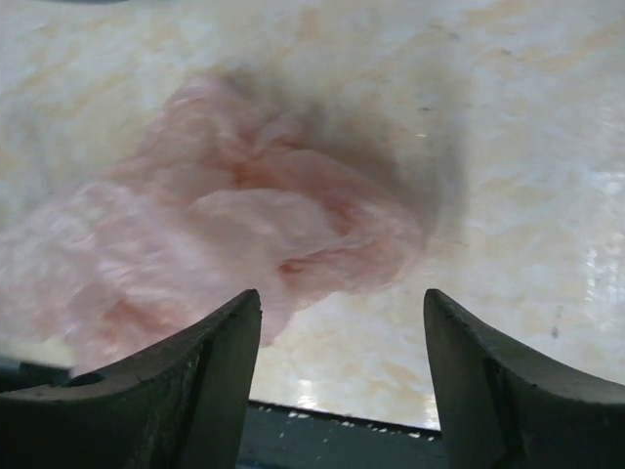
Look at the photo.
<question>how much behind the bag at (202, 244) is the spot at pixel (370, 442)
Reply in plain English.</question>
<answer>The distance from the camera to the spot at pixel (370, 442) exceeds that to the bag at (202, 244) by 11.7 cm.</answer>
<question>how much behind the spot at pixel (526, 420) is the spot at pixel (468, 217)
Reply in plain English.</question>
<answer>The distance from the camera to the spot at pixel (468, 217) exceeds that to the spot at pixel (526, 420) by 18.5 cm.</answer>
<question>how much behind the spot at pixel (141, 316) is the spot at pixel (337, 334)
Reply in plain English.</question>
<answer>The distance from the camera to the spot at pixel (337, 334) exceeds that to the spot at pixel (141, 316) by 7.0 cm.</answer>
